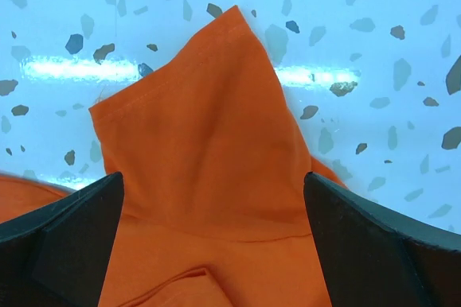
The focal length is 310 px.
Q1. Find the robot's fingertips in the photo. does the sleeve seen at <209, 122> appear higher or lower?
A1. The sleeve seen at <209, 122> is higher in the photo.

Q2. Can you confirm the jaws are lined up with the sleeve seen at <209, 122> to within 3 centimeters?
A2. No.

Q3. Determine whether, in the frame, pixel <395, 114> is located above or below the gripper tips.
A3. In the frame, pixel <395, 114> is above the gripper tips.

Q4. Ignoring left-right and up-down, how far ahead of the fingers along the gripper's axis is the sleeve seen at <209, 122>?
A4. About 76 millimeters, forward only.

